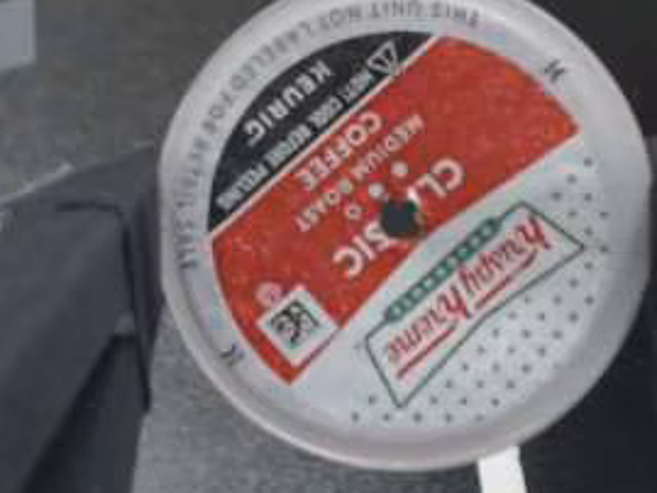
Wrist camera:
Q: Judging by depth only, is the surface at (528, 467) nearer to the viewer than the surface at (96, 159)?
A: Yes.
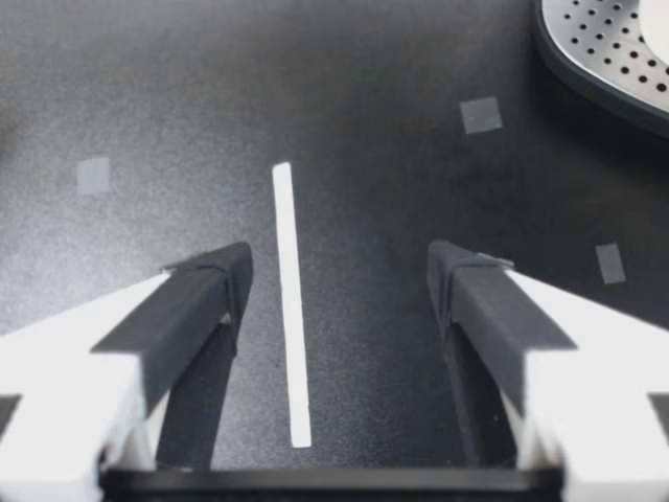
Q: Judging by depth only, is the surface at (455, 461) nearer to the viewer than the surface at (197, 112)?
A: Yes.
